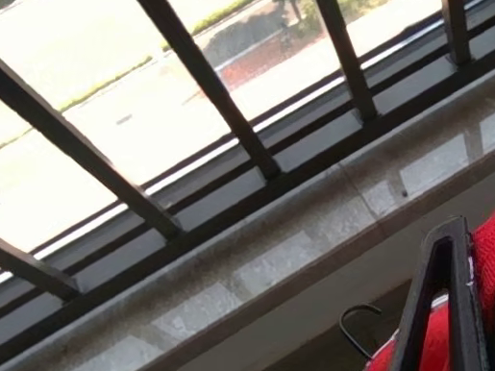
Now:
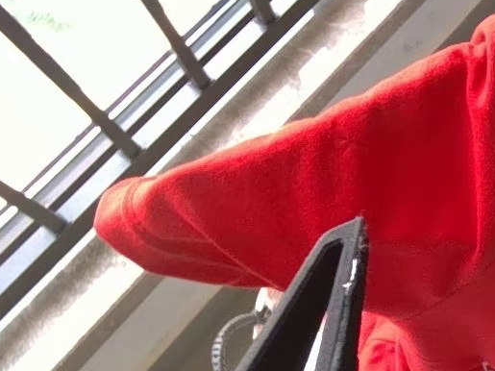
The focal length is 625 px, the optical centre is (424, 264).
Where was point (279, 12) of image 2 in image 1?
[476, 53]
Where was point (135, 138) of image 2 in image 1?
[276, 158]
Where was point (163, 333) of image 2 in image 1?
[250, 364]
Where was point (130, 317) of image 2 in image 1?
[216, 345]
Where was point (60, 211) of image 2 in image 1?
[178, 216]
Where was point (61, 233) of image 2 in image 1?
[171, 240]
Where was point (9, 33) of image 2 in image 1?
[162, 25]
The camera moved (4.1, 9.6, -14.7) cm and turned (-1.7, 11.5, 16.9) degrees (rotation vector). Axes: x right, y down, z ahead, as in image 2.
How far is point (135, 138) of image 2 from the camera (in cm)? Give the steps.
Match in image 1: (276, 158)
Lens distortion: small
With the camera's turn undone = (276, 158) rotated by (1.7, -11.5, -16.9) degrees = (105, 201)
Shift in y = 201 - 138 = 63 px
Pixels from centre = 201 - 264 = -63 px
Depth = (focal length * move down - pixels from centre * move ahead) / shift = (625 * 9.6 - (-63) * (-14.7)) / 63 = (6000 - 926.1) / 63 = 5073.9 / 63 = 80.5 cm
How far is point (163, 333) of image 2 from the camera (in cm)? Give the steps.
Match in image 1: (250, 364)
Lens distortion: small
With the camera's turn undone = (250, 364) rotated by (1.7, -11.5, -16.9) degrees = (146, 421)
Shift in y = 421 - 333 = 88 px
Pixels from centre = 421 - 264 = 157 px
Depth = (focal length * move down - pixels from centre * move ahead) / shift = (625 * 9.6 - 157 * (-14.7)) / 88 = (6000 - (-2307.9)) / 88 = 8307.9 / 88 = 94.4 cm
